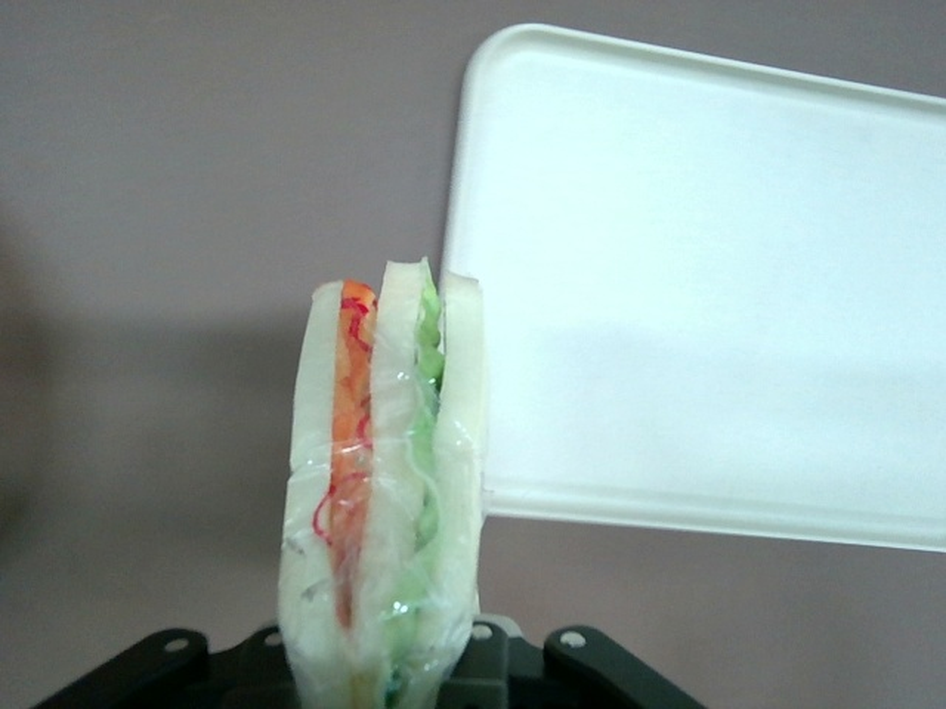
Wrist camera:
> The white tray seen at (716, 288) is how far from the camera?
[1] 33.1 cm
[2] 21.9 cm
1
